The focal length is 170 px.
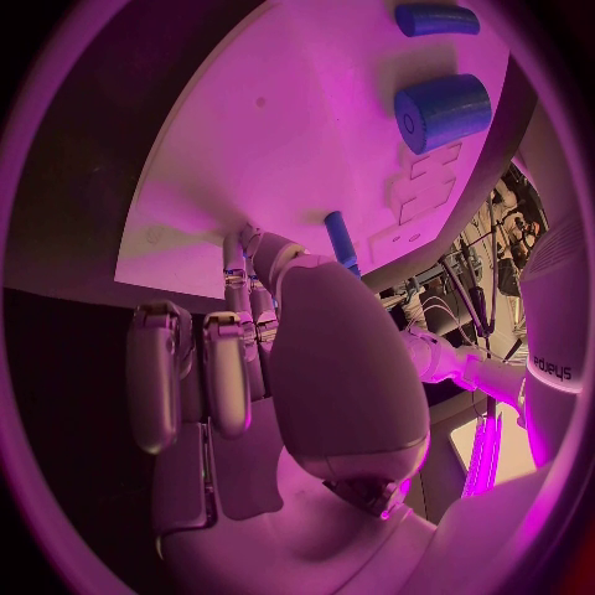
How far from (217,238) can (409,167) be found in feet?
0.565

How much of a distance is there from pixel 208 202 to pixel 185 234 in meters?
0.039

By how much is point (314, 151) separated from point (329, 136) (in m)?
0.012

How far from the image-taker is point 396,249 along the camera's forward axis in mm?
269

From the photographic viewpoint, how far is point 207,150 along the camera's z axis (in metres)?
0.073

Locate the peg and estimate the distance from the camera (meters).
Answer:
[339, 237], 0.129 meters

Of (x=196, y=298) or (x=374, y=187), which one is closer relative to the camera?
(x=374, y=187)

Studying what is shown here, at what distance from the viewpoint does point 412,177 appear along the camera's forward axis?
11.0 centimetres

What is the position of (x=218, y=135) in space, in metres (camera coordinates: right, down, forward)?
(-0.040, -0.068, 0.068)

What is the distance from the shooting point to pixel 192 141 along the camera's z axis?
65 millimetres

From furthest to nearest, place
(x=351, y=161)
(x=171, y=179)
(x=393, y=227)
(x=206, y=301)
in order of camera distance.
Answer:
(x=206, y=301) > (x=393, y=227) > (x=351, y=161) > (x=171, y=179)

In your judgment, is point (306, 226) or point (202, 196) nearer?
point (202, 196)

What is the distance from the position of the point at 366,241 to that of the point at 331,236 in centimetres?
11.3

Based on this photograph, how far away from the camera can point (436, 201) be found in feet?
0.440

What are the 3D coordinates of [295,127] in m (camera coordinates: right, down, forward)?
(0.001, -0.076, 0.076)

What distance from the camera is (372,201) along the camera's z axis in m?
0.149

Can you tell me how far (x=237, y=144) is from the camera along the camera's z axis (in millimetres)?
76

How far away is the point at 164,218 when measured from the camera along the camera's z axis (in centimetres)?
9.9
